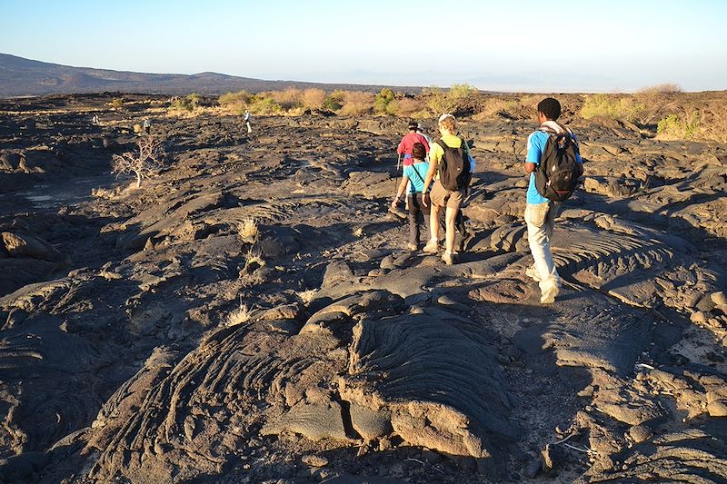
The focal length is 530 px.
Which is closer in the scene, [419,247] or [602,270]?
[602,270]

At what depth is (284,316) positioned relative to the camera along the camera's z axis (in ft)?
18.4

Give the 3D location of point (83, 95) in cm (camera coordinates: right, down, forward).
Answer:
(-3524, -1839, 6681)

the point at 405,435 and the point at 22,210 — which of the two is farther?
the point at 22,210

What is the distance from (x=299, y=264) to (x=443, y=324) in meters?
4.00

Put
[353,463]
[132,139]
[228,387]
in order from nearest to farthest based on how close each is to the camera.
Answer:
1. [353,463]
2. [228,387]
3. [132,139]

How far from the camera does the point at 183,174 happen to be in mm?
18453

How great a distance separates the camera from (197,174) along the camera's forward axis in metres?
18.0

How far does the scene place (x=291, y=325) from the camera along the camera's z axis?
5410 millimetres

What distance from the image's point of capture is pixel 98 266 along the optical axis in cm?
961

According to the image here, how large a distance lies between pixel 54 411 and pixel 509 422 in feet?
14.2

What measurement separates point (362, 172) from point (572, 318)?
33.8 feet

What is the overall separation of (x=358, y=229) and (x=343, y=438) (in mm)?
6265

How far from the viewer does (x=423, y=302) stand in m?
5.78

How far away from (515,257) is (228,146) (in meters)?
18.9

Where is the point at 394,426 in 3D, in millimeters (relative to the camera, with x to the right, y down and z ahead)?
(227, 1337, 3854)

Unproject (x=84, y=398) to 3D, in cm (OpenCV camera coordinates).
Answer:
(-288, 162, 550)

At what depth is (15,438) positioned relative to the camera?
4.88 meters

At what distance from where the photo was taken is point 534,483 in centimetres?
346

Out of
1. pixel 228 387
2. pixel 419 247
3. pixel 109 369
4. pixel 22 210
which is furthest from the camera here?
pixel 22 210

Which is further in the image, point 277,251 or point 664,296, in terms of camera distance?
point 277,251

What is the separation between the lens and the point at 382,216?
10.8 metres

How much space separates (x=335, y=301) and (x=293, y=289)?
1635mm
